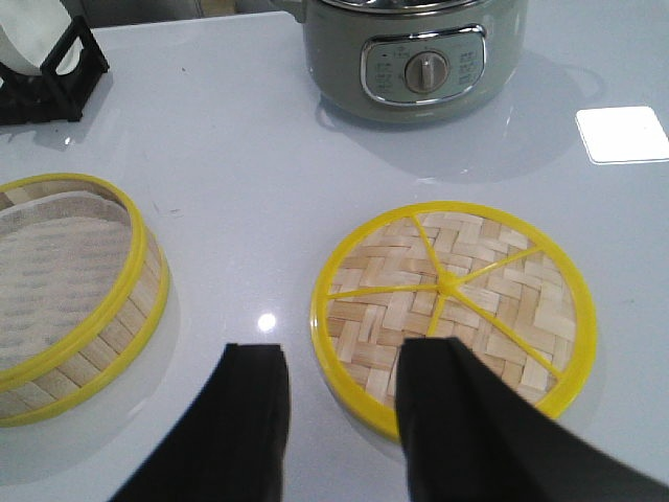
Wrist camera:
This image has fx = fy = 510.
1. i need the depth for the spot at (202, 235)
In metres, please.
That's 0.508 m.
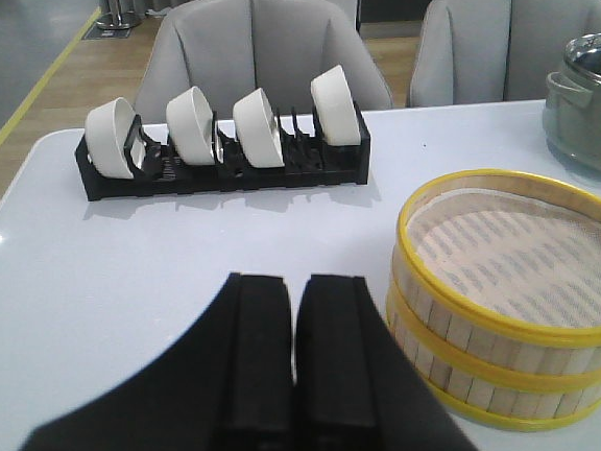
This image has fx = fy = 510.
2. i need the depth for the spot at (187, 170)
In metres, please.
That's 0.727 m.
